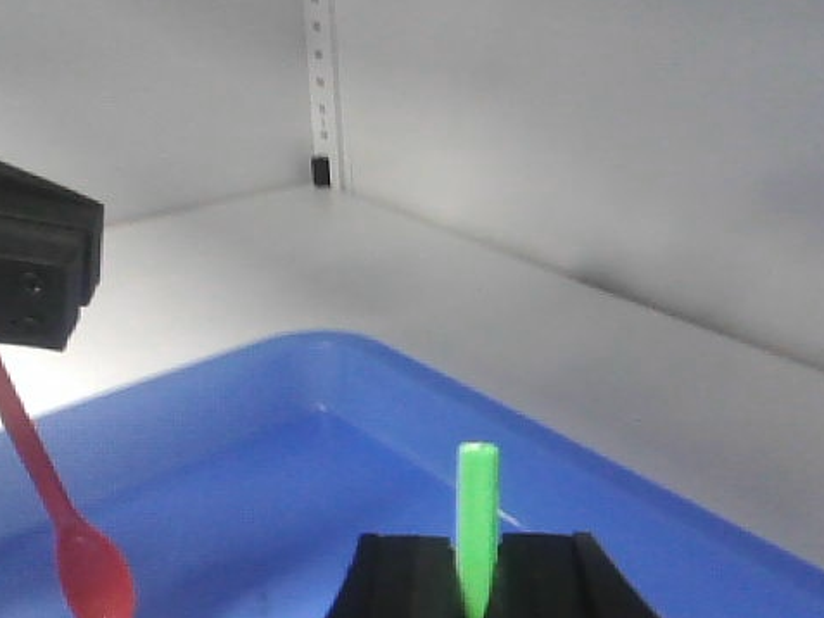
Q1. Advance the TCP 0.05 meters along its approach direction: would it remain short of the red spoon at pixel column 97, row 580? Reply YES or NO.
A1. YES

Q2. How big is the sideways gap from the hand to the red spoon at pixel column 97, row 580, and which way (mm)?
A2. 104 millimeters to the left or so.

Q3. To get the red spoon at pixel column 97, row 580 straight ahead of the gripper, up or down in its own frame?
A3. You'd move down.

